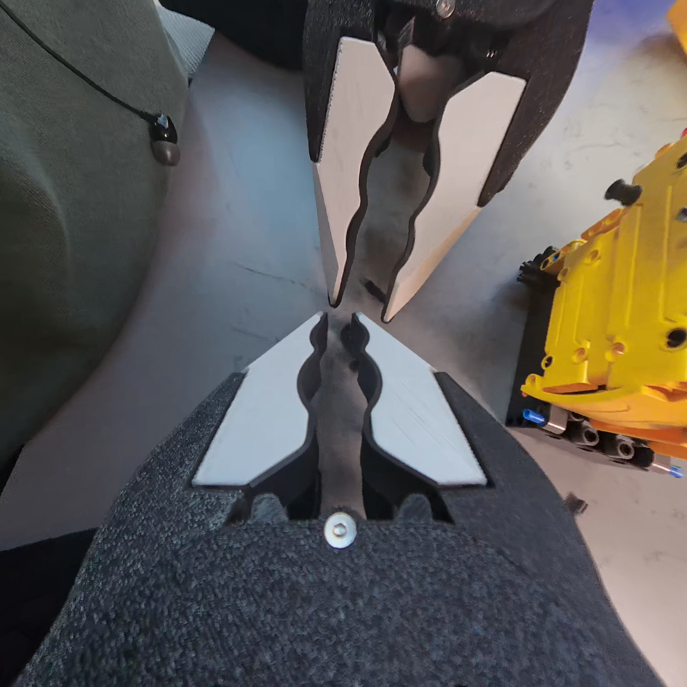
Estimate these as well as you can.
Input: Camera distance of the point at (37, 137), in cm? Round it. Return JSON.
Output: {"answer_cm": 10}
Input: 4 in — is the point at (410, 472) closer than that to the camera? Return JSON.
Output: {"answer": true}
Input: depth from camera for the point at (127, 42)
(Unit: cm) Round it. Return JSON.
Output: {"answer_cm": 13}
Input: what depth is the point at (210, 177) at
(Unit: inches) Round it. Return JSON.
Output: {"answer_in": 7}
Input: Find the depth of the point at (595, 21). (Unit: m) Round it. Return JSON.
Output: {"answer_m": 0.25}
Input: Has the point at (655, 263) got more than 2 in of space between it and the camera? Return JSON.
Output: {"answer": true}
